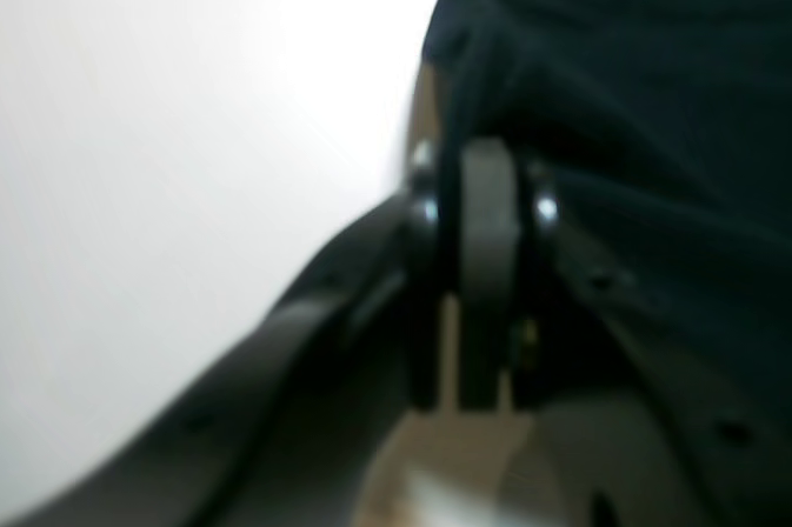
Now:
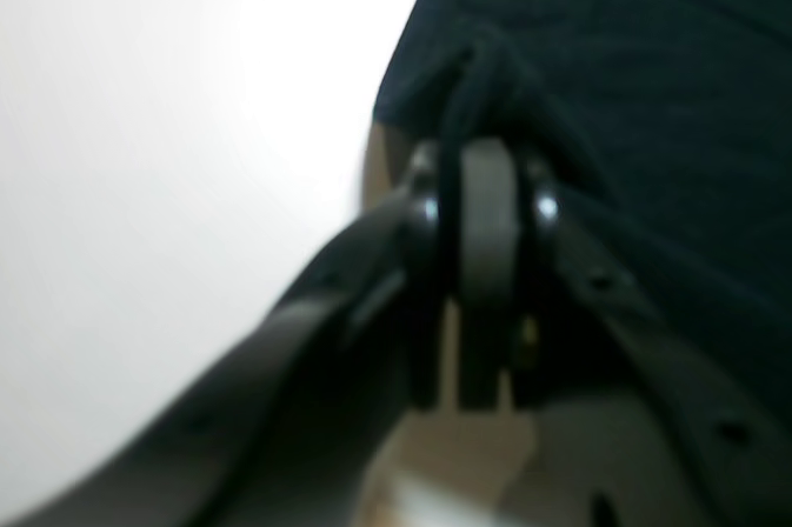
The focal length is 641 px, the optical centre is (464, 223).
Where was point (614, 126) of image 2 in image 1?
[669, 46]
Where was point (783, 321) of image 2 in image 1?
out of view
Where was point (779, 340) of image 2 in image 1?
out of view
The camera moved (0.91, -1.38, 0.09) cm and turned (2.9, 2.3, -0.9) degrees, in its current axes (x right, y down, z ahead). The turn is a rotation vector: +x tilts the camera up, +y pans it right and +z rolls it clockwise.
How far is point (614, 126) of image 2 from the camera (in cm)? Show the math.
In image 1: (669, 46)
Lens distortion: small
Corrected for the turn = (669, 46) rotated by (-2.9, -2.3, 0.9) degrees = (641, 85)
Parallax in y = 85 − 126 = -41 px
Pixels from centre = 85 − 223 = -138 px
Depth = (focal length × move down − pixels from centre × move ahead) / parallax = (641 × (-1.38) − (-138) × 0.09) / (-41) = (-884.58 − (-12.42)) / (-41) = -872.16 / (-41) = 21.3 cm
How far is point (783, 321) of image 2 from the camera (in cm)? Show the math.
In image 1: out of view, so can't triangulate
Estimated depth ≈ 20.7 cm
